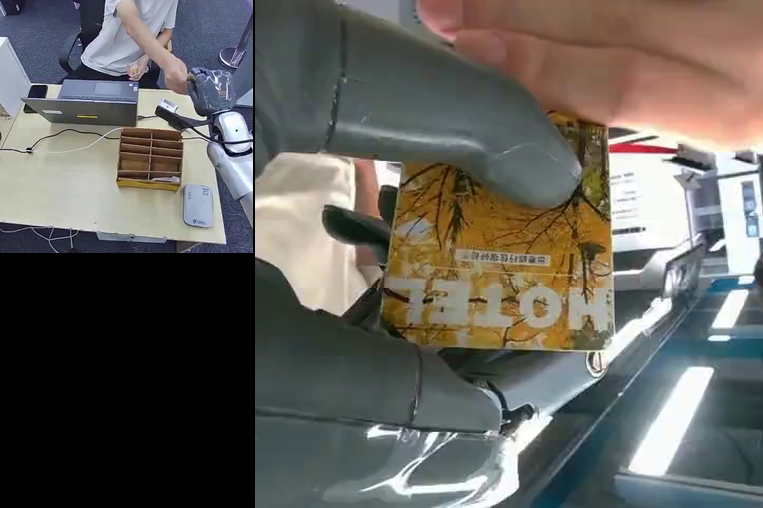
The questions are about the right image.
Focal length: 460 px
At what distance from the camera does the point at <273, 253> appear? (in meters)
0.84
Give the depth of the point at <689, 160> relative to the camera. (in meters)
3.08
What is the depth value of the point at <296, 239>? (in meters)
0.88
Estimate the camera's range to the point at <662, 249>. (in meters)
7.22
